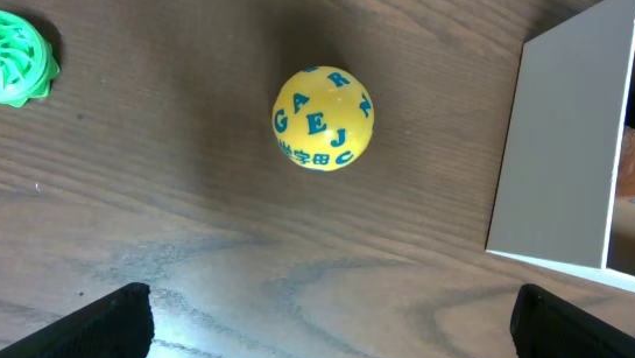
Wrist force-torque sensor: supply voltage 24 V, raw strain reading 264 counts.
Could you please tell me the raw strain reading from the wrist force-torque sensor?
264 counts
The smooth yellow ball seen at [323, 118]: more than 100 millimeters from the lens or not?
Yes.
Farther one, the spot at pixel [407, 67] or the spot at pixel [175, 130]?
The spot at pixel [407, 67].
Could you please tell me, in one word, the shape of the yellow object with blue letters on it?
Round
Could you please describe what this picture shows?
A yellow ball with blue letters sits on a wood-grain surface between two black gripper fingers, with a green object at the upper left and part of a pale grey box at the right.
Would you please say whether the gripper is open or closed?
The gripper is open.
